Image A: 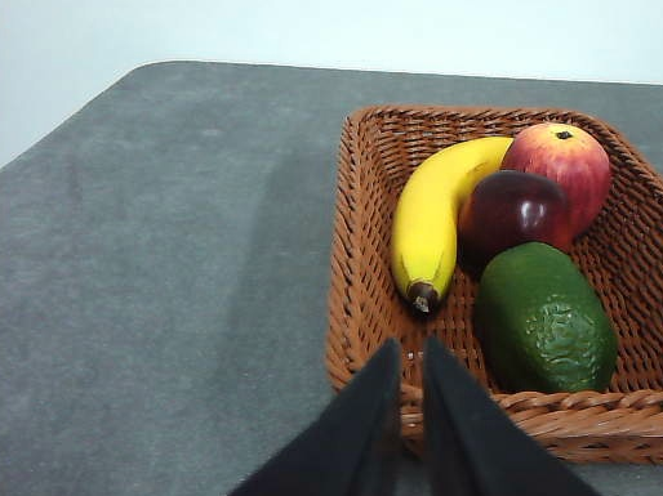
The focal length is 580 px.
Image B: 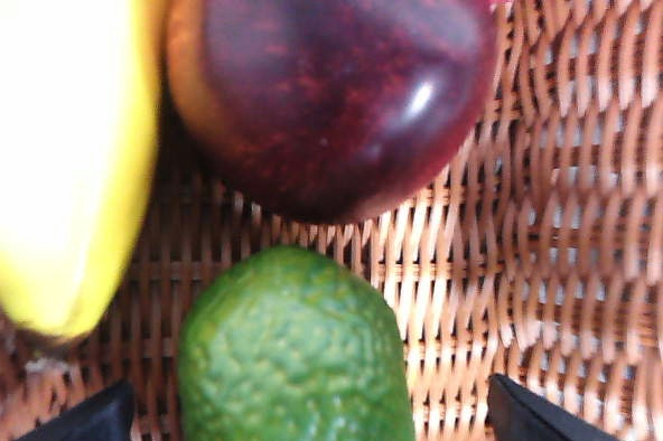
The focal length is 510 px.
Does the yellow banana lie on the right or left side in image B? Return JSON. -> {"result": "left"}
